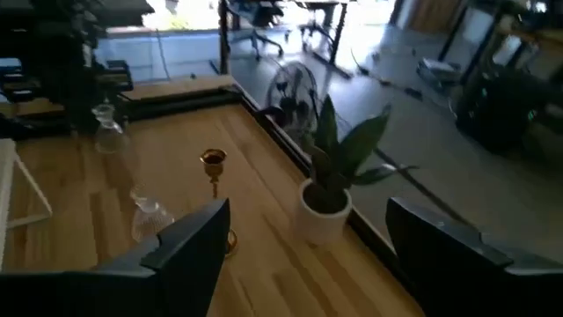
the spot at (383,103) z-depth: 3.06 m
depth to the spot at (399,195): 2.01 m
distance the spot at (399,195) to the spot at (421,84): 2.19 m
camera range to the spot at (540,210): 2.10 m
3D dist the spot at (383,103) to the spot at (312,33): 1.74 m
camera proximity the spot at (312,33) vs the spot at (152,104): the spot at (152,104)
